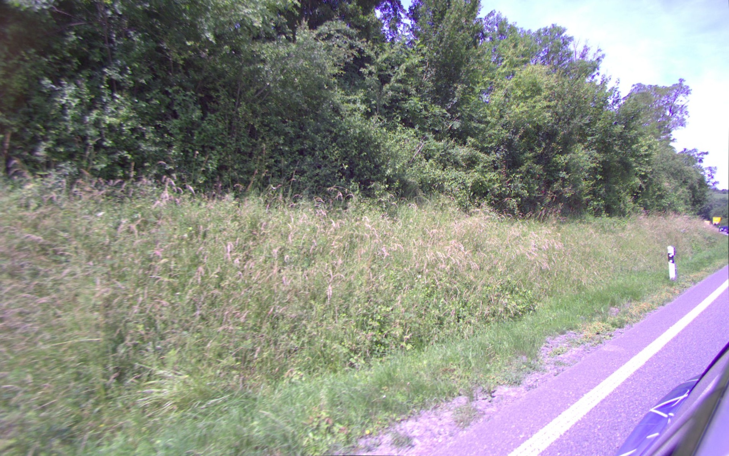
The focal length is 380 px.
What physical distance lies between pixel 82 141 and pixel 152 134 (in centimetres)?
97

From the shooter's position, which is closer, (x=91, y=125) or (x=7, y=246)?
(x=7, y=246)

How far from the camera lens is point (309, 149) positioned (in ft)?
25.5

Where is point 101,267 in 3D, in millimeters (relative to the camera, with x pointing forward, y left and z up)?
(3543, 2423, -396)

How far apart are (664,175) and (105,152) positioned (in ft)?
109

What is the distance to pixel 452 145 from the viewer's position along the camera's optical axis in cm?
1277

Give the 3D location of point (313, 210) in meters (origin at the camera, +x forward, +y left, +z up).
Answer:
(6.84, 0.83, 0.23)

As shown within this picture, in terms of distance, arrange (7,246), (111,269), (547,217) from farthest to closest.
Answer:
(547,217) > (111,269) > (7,246)

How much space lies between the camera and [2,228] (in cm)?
391

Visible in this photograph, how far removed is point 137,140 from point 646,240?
20678mm

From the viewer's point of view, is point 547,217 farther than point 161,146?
Yes

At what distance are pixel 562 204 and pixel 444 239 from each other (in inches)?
381

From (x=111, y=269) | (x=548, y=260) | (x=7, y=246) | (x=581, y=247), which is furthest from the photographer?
(x=581, y=247)

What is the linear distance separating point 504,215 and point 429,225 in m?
4.67

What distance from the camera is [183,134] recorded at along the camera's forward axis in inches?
243

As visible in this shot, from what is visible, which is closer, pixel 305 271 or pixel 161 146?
pixel 305 271

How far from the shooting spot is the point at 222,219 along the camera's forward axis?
5.70m

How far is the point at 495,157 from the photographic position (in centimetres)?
1212

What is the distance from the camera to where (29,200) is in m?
4.29

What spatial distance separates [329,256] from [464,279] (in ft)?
8.87

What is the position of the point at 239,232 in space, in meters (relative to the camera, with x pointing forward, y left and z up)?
(5.51, 1.76, -0.13)

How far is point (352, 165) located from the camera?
8.46 m

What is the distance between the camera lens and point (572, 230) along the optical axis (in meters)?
13.8
